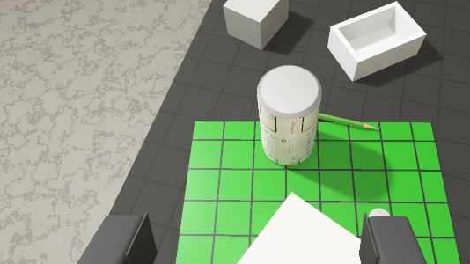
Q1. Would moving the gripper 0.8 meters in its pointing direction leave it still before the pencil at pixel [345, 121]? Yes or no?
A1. No.

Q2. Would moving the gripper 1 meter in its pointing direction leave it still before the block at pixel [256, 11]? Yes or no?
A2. No.

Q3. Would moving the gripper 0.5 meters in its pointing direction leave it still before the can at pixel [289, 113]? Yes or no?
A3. No.

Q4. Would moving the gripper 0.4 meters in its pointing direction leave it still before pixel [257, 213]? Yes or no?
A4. No.

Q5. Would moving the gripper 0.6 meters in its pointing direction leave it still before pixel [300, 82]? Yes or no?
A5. No.

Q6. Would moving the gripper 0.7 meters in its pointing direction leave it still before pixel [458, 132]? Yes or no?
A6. No.

